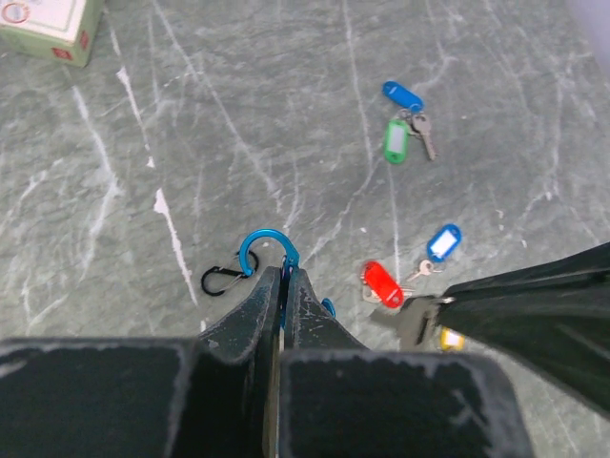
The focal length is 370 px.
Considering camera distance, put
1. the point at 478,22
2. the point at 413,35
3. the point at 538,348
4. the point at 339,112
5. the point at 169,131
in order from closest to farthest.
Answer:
the point at 538,348
the point at 169,131
the point at 339,112
the point at 413,35
the point at 478,22

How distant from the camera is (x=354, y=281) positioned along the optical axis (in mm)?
335

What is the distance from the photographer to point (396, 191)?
370 mm

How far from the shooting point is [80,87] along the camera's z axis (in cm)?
31.0

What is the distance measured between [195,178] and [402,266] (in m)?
0.203

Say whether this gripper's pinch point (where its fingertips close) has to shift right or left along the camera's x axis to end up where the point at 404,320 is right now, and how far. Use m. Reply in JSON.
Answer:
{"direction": "right", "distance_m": 0.043}

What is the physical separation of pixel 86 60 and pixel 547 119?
0.507 metres

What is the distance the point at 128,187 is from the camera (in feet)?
0.987

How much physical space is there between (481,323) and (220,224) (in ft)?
0.752

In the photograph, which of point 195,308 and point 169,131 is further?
point 169,131

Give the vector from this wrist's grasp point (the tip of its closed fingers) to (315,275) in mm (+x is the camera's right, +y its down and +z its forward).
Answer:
(8, 19, 176)

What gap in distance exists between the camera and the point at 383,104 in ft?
1.288

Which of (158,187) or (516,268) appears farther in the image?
(516,268)

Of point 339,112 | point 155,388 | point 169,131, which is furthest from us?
point 339,112

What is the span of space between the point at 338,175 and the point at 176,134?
0.151 meters

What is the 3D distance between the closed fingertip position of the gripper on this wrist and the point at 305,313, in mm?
54

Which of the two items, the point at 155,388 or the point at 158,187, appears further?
the point at 158,187

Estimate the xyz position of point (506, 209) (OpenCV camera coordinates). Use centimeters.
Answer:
(22.0, -2.4, 40.4)

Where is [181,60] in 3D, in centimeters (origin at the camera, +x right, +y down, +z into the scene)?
(-11.3, -15.7, 34.1)

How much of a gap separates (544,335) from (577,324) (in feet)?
0.037

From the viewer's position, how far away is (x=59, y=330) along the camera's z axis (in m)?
0.264

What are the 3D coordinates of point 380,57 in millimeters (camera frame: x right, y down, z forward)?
(84, -190, 407)

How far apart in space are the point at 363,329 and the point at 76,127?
0.293 metres

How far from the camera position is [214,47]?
0.354 meters

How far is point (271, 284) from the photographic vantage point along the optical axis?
119mm

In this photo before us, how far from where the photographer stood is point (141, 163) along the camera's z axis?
1.012ft

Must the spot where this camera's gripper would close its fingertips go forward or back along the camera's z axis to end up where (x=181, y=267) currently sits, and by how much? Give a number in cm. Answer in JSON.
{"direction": "forward", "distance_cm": 14.8}
